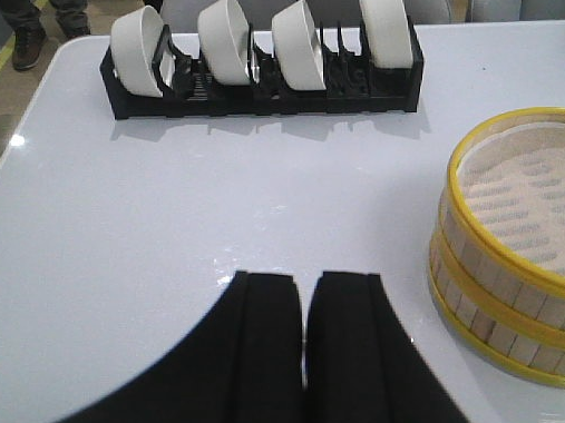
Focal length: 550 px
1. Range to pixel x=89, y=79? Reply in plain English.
Judging by eye, pixel x=89, y=79 is 31.3 inches from the camera.
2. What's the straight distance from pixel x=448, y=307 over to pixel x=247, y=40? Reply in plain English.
The Euclidean distance from pixel x=448, y=307 to pixel x=247, y=40 measures 17.2 inches.
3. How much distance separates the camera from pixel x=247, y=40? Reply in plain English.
Judging by eye, pixel x=247, y=40 is 28.4 inches from the camera.
